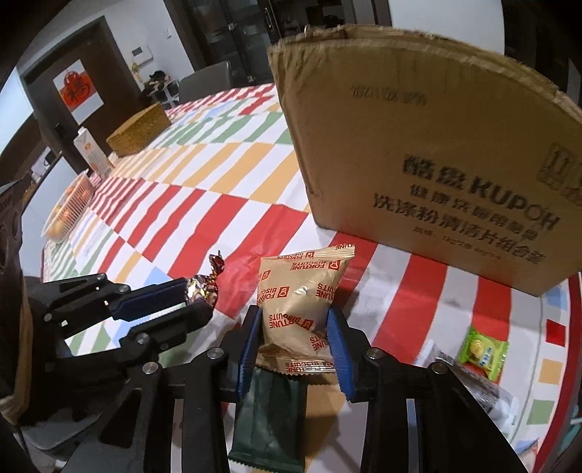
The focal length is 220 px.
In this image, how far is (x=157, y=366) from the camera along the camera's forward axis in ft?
0.212

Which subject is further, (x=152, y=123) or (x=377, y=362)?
(x=152, y=123)

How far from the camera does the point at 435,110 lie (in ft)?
0.211

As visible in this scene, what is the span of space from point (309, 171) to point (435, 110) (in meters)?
0.089

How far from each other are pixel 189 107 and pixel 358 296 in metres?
0.833

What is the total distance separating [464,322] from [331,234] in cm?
13.2

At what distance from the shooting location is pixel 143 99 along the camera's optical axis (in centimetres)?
140.3

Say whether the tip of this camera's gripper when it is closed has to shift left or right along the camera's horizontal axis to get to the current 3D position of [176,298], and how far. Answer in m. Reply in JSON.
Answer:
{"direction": "left", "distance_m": 0.079}

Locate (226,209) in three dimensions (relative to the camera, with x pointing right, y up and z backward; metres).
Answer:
(-0.076, 0.047, -0.241)

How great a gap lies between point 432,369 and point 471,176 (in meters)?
0.089

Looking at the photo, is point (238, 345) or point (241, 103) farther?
point (241, 103)

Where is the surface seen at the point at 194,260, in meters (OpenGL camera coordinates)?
(-0.100, -0.010, -0.211)

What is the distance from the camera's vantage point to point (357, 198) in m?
0.140

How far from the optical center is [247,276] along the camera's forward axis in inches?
7.37

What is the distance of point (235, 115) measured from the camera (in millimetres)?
415

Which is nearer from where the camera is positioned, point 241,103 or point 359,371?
point 359,371

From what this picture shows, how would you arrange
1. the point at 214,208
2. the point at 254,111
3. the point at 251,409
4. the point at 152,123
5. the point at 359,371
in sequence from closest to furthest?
the point at 359,371 < the point at 251,409 < the point at 214,208 < the point at 254,111 < the point at 152,123

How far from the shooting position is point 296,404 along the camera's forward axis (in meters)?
0.117

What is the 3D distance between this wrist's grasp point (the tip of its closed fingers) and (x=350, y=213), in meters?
0.080

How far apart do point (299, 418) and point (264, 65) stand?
6.045ft

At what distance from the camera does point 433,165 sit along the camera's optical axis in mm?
88

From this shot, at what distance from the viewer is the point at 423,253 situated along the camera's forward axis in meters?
0.154

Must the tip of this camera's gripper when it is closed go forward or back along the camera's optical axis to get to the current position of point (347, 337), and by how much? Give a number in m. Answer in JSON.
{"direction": "back", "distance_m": 0.040}

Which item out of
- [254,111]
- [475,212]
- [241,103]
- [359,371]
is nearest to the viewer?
[359,371]

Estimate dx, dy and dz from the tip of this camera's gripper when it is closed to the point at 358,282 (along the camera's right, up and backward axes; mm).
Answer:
(47, 13, -34)

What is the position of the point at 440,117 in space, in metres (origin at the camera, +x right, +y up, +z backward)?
(0.060, 0.055, -0.066)

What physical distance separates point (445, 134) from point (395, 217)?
2.83 inches
